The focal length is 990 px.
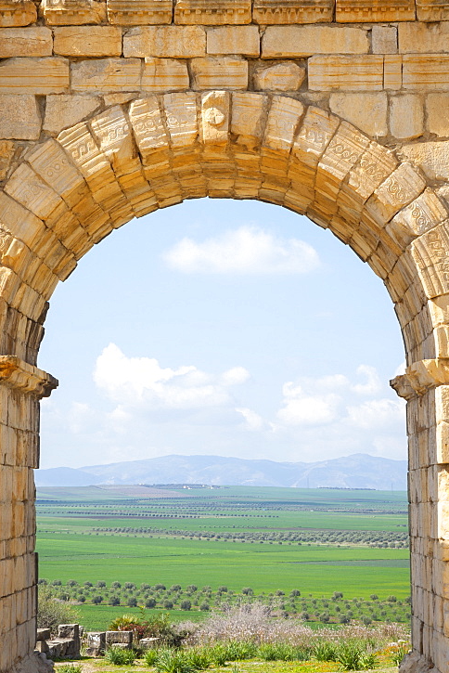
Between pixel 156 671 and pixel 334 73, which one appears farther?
pixel 156 671

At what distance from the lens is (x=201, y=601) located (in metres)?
32.4

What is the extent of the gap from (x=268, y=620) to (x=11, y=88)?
1511 cm

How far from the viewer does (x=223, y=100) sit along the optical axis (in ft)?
27.2

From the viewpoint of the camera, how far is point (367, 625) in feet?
77.0

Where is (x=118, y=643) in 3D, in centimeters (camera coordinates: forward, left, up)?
(1432, 153, -442)

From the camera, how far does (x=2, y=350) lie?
8.23 meters

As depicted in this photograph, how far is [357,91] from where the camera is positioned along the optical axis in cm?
832

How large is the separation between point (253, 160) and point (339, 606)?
25.1 m

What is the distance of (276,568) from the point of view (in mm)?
51090

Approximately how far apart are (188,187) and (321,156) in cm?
170

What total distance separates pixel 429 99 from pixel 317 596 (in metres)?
30.2

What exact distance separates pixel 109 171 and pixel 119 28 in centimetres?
121

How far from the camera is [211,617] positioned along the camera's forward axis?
21.5m

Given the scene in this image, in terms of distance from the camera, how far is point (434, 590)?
8129 millimetres

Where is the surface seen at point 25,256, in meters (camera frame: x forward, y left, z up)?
(8.31, 1.67, 0.67)

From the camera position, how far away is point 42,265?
8.83 meters

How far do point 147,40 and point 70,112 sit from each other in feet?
2.93

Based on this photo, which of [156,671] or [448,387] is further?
[156,671]

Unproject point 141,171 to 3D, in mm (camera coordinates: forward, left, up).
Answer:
(8619, 726, 1443)
